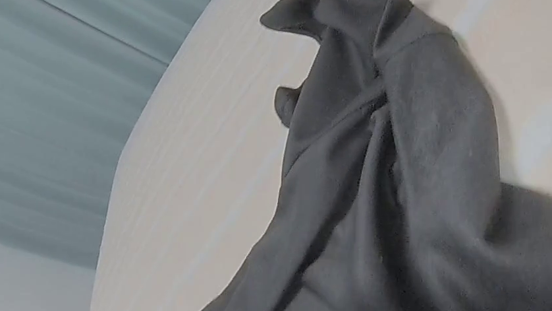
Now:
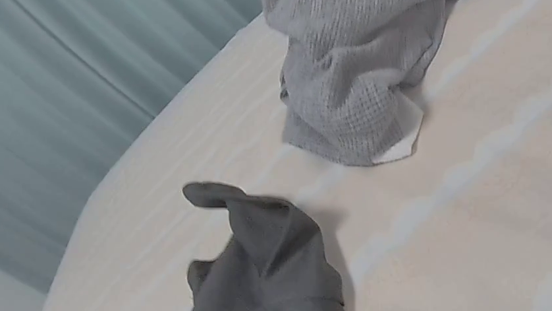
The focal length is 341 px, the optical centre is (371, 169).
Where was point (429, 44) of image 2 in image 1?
out of view
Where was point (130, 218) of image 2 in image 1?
[178, 135]
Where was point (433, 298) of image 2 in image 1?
[546, 11]
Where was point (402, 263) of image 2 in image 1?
[505, 2]
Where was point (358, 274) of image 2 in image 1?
[465, 26]
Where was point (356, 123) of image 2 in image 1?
out of view
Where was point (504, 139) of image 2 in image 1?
out of view
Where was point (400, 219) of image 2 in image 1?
out of view
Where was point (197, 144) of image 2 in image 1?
[236, 43]
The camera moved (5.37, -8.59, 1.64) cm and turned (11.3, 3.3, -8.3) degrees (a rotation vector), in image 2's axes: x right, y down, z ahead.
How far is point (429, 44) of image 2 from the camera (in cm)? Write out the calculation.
In image 1: out of view, so can't triangulate
Depth ~ 25.4 cm
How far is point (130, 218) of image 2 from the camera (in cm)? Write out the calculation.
In image 1: (178, 135)
Lens distortion: too large to triangulate
Depth ~ 50.3 cm
